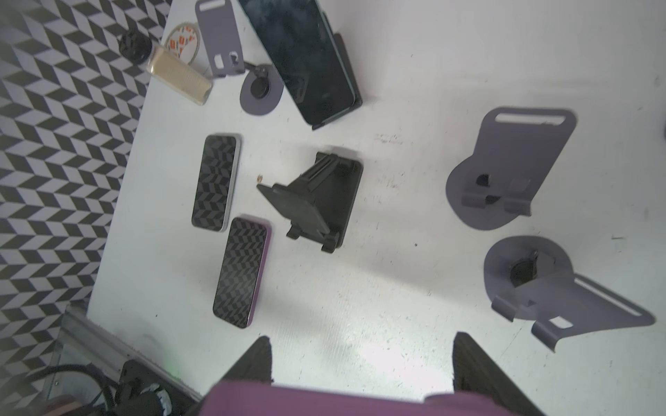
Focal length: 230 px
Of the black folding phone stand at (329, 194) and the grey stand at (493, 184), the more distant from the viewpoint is the black folding phone stand.
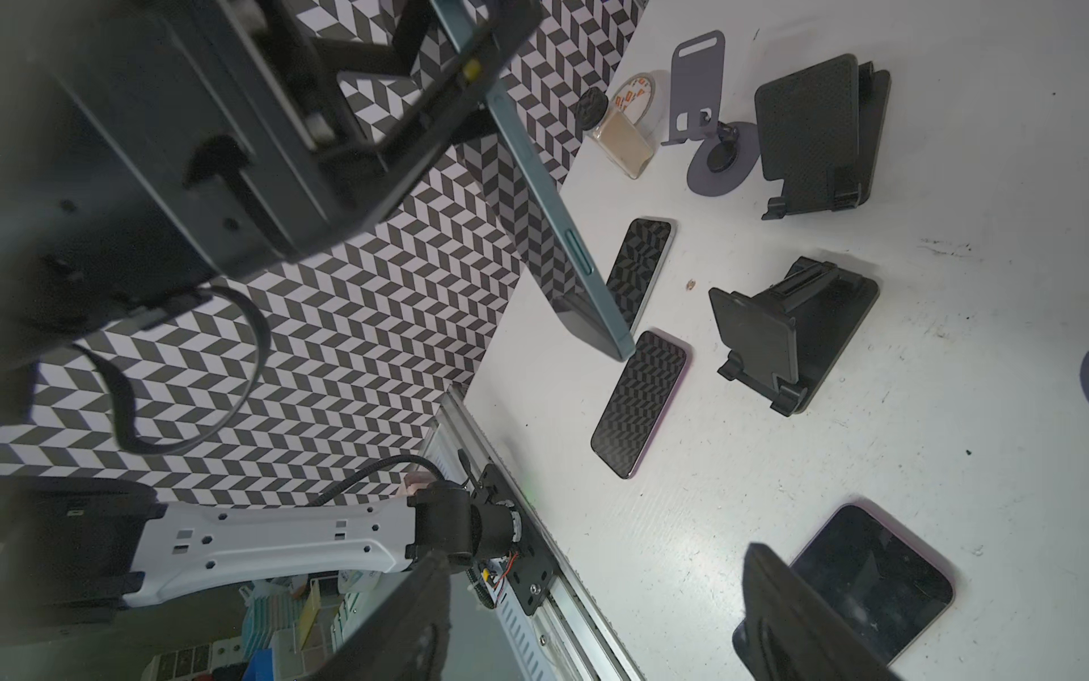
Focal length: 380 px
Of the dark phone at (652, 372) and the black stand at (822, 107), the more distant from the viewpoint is the dark phone.
